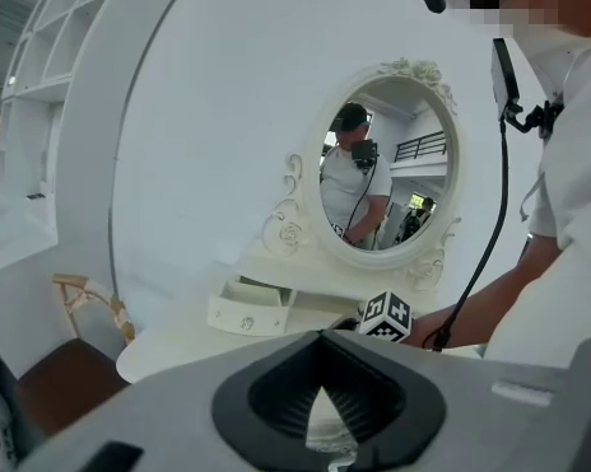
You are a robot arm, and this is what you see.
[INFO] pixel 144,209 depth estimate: 65.0 cm
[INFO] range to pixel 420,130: 52.9 cm
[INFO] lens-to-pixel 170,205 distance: 63.8 cm
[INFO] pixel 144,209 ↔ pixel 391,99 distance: 95.9 cm
